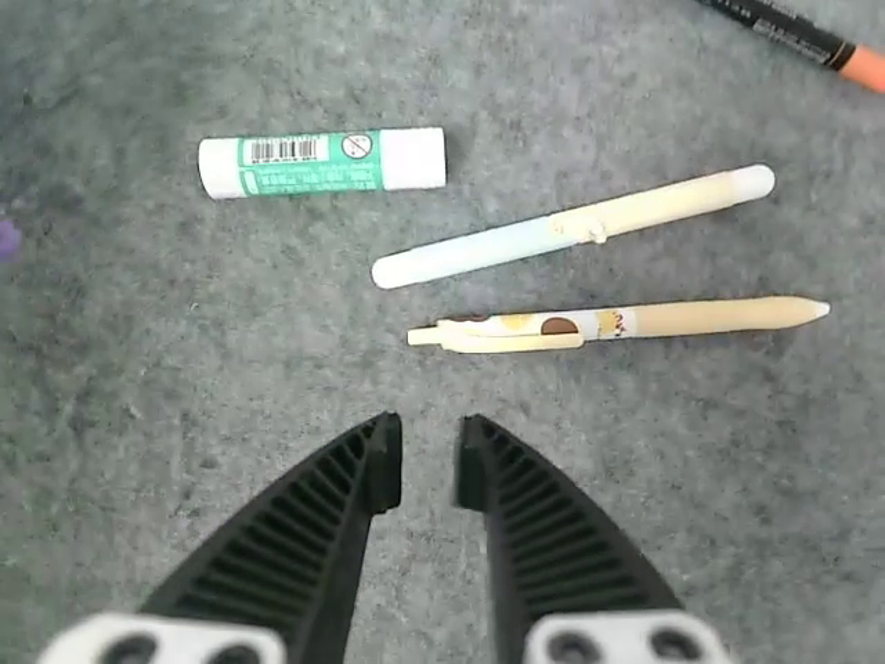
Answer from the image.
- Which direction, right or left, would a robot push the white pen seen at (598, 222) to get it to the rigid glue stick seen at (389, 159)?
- Left
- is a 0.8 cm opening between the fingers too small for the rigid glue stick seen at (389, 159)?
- Yes
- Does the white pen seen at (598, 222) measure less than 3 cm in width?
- Yes
